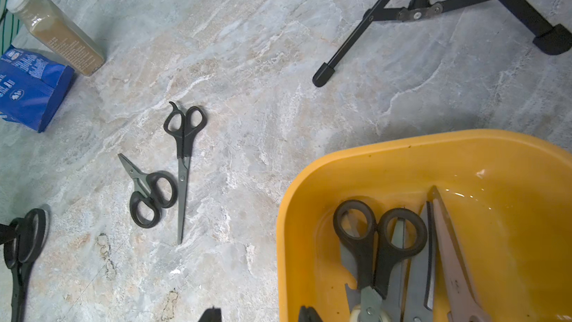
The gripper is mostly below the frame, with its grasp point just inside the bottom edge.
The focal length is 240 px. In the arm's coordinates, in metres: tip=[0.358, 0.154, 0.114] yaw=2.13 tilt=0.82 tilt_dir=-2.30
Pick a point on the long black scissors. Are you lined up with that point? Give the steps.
Long black scissors: pixel (15, 305)
Spot straight below the gripper: (279, 304)
Gap right in the image ≈ -0.332 m
Gap up in the image ≈ -0.022 m
Image right, in the arm's axes = (cos(yaw), sin(yaw)) = (cos(2.13), sin(2.13)) = (-0.531, 0.848)
Image up, in the arm's axes = (-sin(yaw), cos(yaw)) = (-0.848, -0.531)
Move = gap right × image right + gap up × image up = -0.332 × (-0.531, 0.848) + (-0.022) × (-0.848, -0.531) = (0.195, -0.270) m
Target = tip + move = (0.358, 0.154) + (0.195, -0.270) = (0.553, -0.116) m
Length of the move = √(0.195² + (-0.270)²) = 0.333 m
Lined up (within 0.02 m)? 0.333 ≥ 0.02, so no
